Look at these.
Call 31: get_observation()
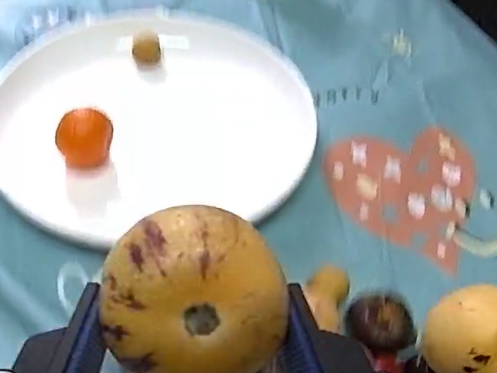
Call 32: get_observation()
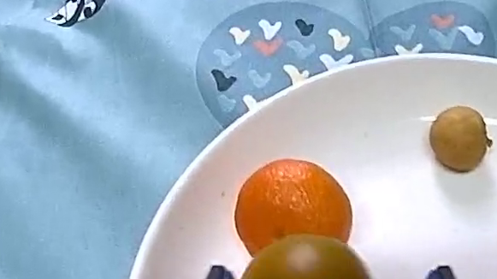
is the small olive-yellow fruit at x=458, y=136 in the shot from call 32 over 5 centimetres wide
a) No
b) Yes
a
